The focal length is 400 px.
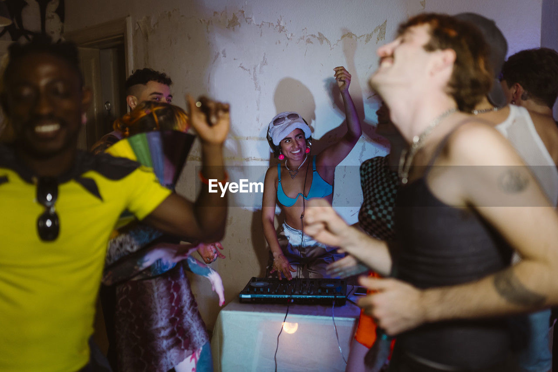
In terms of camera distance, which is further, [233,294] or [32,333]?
[233,294]

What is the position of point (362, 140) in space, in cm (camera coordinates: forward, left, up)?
(338, -70, 38)

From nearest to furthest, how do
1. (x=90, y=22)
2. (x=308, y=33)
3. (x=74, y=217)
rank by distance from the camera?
(x=74, y=217) < (x=308, y=33) < (x=90, y=22)

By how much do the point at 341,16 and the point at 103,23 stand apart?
260 centimetres

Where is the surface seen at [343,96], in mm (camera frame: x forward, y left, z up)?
(2965, -480, 666)

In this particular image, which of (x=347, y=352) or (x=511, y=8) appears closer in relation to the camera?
(x=347, y=352)

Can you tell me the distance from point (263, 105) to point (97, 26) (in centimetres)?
215

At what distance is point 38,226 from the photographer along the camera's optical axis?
1.10m

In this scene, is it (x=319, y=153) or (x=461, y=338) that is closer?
(x=461, y=338)

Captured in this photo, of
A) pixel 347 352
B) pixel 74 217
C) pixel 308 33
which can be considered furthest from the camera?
pixel 308 33

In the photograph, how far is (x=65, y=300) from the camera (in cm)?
115

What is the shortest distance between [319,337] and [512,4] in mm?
2543

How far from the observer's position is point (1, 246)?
109cm

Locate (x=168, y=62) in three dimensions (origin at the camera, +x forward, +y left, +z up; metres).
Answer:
(3.96, 1.10, 1.23)

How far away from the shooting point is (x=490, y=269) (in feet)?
3.12

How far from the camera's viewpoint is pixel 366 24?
3229 millimetres

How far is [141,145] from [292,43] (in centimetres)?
233

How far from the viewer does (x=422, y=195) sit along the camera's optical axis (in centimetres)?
97

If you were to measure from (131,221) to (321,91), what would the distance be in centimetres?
223

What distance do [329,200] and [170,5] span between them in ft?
8.19

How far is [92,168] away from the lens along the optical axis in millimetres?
1232

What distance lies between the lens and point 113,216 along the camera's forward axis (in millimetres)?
1247

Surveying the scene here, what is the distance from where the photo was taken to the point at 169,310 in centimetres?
176
